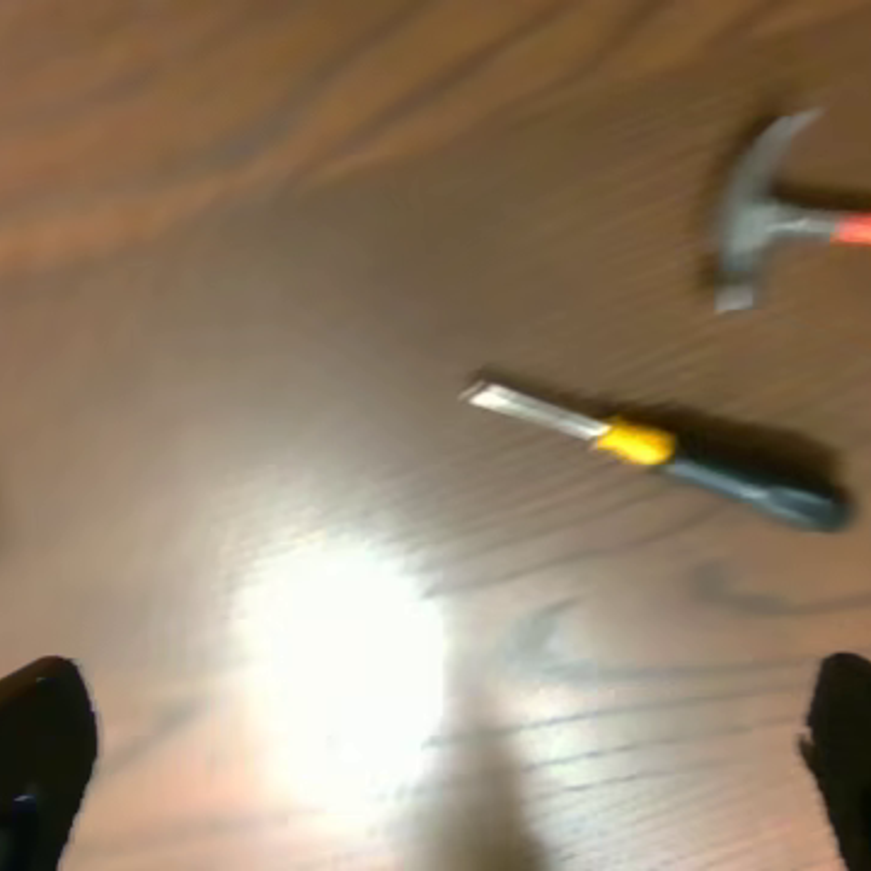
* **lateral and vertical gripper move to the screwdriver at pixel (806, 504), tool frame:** 5.2 in to the right; 2.8 in down
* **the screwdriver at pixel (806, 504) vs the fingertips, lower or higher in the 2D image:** higher
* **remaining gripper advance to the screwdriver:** 6.9 in
